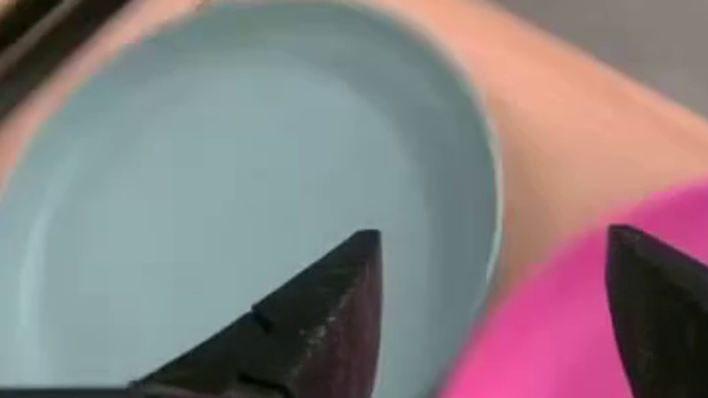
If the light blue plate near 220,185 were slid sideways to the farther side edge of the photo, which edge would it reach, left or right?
right
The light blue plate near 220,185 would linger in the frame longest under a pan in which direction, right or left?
left
